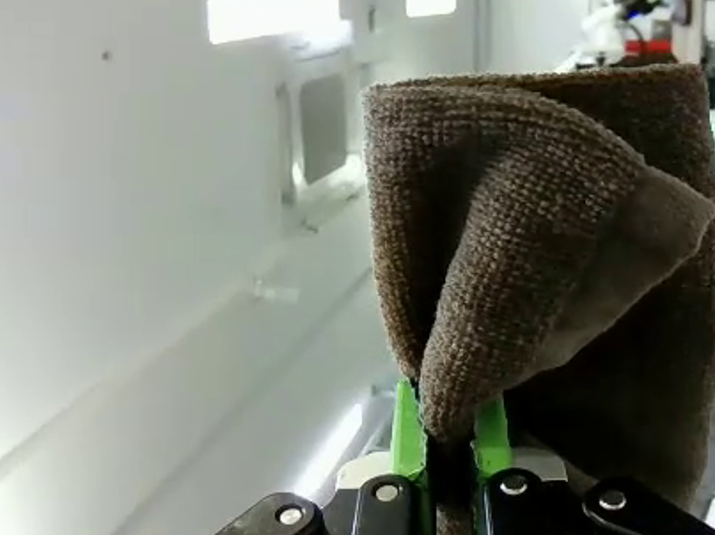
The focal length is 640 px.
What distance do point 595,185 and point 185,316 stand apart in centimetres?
242.5

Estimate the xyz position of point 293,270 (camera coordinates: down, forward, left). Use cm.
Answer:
(1.5, 314.1, 31.1)

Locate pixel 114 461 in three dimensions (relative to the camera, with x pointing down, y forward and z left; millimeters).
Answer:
(683, 2100, 856)

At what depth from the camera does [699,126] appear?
117 mm

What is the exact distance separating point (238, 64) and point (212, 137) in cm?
33.6

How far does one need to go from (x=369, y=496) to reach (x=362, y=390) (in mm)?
3961

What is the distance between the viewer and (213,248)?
2.552m

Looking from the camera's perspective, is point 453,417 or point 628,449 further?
point 628,449

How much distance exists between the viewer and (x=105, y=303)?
2.036 metres

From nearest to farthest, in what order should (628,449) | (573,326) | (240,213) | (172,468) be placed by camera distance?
(573,326) → (628,449) → (172,468) → (240,213)

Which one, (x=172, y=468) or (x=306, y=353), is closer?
(x=172, y=468)

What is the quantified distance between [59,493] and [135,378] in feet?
1.655

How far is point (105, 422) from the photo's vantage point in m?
2.062

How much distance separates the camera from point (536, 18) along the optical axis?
5.398 meters

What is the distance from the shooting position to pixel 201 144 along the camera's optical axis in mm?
2394

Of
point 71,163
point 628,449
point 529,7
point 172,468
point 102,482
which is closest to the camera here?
point 628,449

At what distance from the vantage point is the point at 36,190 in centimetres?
172.6

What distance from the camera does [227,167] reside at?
256.6 centimetres

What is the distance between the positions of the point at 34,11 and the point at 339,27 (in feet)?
6.371

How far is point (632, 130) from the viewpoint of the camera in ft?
0.385

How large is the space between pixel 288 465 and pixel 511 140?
3280 mm

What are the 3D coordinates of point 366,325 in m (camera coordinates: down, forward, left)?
(0.353, 3.956, -0.051)

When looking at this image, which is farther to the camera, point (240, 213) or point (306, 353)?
point (306, 353)
